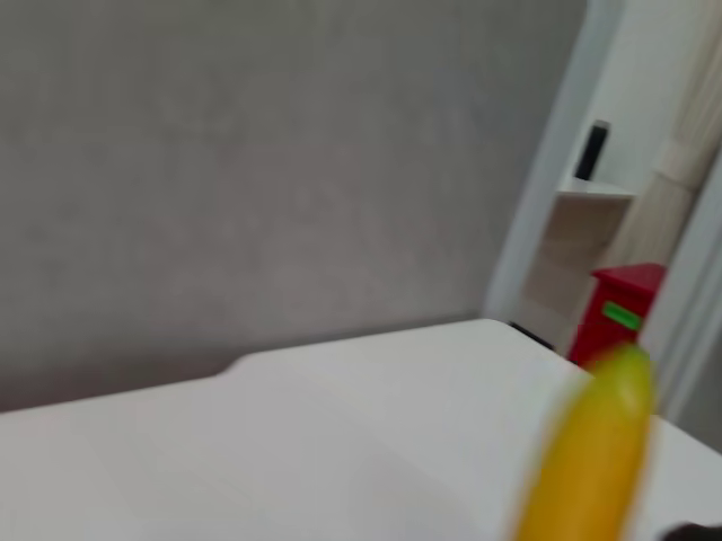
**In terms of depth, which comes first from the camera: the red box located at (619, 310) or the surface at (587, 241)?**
The red box located at (619, 310)

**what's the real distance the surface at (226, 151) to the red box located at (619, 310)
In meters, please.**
1.48 m

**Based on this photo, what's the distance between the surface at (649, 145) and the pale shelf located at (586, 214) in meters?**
0.28 m

